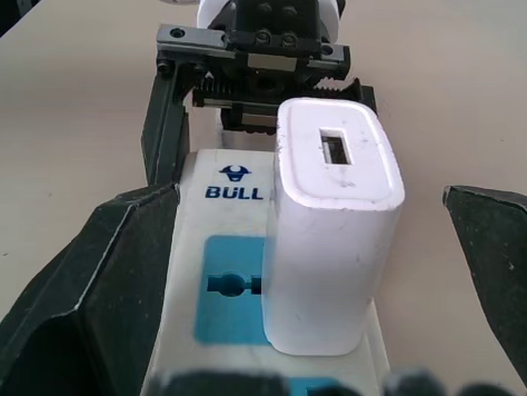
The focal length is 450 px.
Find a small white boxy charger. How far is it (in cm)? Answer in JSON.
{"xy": [337, 198], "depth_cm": 9.3}
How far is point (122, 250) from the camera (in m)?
0.07
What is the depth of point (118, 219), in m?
0.07
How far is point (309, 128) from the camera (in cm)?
11.4
